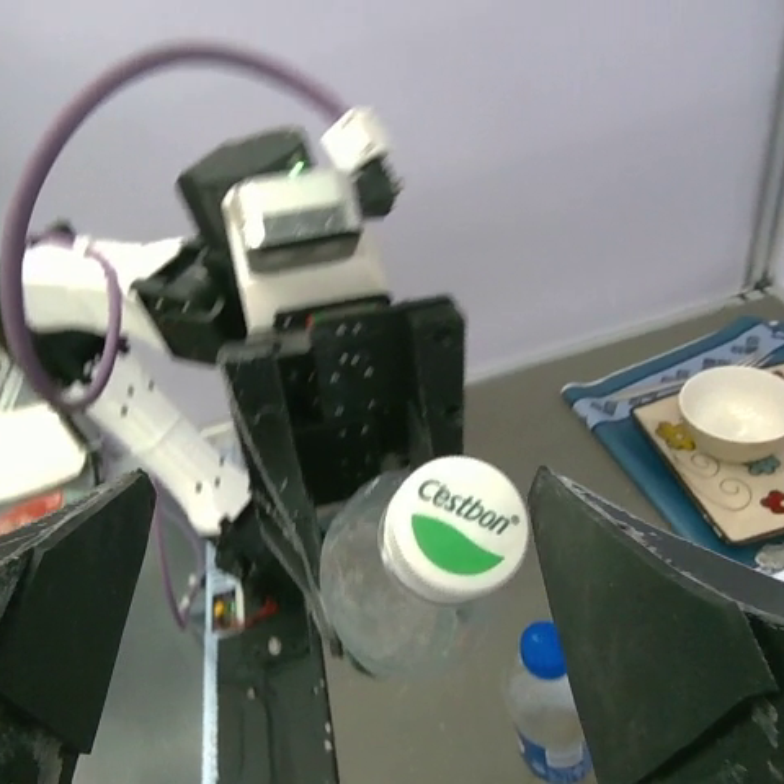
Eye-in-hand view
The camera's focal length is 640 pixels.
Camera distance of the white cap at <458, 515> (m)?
0.141 m
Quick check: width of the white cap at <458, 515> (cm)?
3.3 cm
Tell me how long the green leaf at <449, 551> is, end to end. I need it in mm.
18 mm
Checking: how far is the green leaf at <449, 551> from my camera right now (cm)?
13.7 cm
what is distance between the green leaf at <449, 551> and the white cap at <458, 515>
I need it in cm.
0.8 cm
